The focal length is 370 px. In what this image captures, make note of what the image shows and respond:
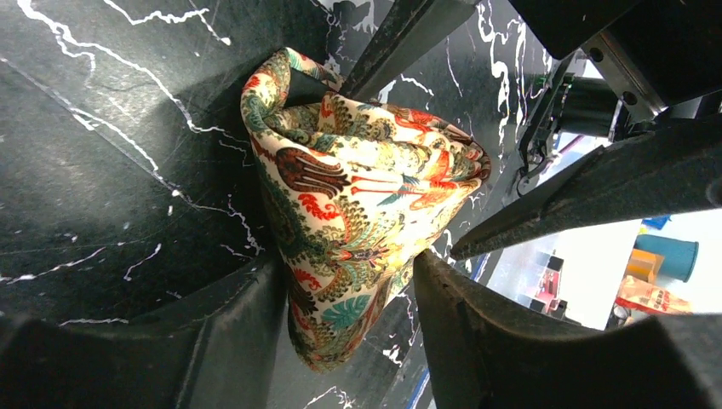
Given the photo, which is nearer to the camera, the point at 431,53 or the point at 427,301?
the point at 427,301

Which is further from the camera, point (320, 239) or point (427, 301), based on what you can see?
point (427, 301)

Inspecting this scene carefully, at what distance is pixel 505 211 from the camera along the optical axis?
5.32 inches

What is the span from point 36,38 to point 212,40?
0.041 metres

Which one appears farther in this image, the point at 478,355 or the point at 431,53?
the point at 431,53

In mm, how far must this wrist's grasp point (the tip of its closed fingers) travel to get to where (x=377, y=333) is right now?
113

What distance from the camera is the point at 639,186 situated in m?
0.093

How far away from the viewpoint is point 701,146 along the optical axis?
0.085 m

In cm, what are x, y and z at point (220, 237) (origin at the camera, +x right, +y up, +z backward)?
(-4.6, -1.0, -12.6)

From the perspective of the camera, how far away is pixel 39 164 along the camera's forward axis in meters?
0.083

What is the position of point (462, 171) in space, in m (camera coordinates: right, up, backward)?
(0.034, 0.011, -0.116)

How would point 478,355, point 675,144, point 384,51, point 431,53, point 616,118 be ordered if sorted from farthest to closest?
point 616,118 > point 431,53 > point 384,51 > point 675,144 > point 478,355

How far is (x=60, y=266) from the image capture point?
9.2 cm

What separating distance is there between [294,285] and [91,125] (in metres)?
0.067

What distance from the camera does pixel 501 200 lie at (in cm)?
37.2

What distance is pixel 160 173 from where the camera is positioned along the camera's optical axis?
0.344 feet

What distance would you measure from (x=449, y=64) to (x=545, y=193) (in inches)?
4.79

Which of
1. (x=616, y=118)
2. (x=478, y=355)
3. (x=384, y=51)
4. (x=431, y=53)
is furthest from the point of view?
(x=616, y=118)

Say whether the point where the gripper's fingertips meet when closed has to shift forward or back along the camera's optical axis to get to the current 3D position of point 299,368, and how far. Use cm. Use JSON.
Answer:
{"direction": "forward", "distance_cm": 3.5}

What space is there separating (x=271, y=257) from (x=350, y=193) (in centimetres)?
4.9

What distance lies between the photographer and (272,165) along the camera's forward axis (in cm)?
9.2

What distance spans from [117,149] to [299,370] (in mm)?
136

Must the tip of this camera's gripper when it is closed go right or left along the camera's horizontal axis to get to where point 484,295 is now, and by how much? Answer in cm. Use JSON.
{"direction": "right", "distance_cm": 3.5}

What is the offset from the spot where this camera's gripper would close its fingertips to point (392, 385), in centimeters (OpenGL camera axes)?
(3.2, -12.1, -13.8)

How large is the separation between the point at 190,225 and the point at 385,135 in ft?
0.221

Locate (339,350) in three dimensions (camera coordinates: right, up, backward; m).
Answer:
(-0.005, -0.046, -0.118)

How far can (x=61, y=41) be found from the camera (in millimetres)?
80
